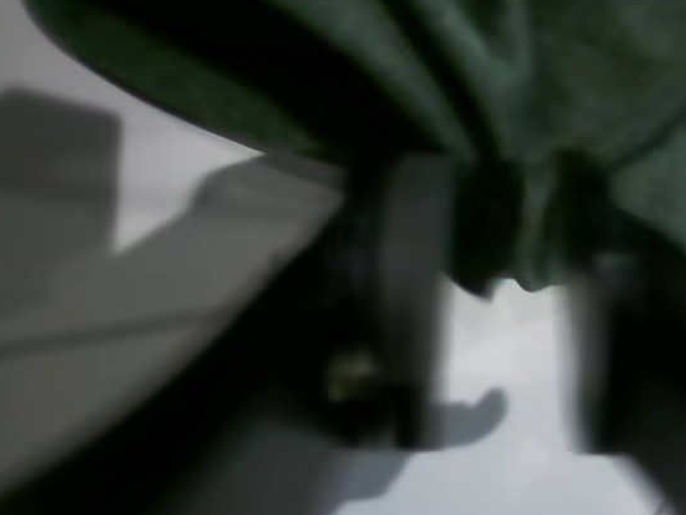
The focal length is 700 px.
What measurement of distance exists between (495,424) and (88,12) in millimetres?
133

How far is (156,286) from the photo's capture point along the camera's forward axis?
0.529ft

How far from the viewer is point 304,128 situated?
143mm

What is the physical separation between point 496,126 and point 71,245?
0.295ft

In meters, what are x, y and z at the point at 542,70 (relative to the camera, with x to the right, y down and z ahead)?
(0.042, -0.040, 0.142)

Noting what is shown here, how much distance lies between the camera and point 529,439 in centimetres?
18.9

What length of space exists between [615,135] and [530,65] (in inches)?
1.03

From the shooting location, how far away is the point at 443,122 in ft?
0.460

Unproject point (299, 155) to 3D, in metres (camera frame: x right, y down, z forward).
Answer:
(-0.008, -0.021, 0.149)

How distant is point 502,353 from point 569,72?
7.5 cm

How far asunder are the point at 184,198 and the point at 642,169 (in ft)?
0.332

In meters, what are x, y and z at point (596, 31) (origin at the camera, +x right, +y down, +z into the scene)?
(0.054, -0.048, 0.140)

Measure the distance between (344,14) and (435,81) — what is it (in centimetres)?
2.2

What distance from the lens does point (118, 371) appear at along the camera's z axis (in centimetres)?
16.6

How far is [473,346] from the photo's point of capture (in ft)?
0.581

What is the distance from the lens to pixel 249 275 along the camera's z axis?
0.536ft

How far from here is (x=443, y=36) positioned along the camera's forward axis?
133 mm

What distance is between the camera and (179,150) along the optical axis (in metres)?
0.152
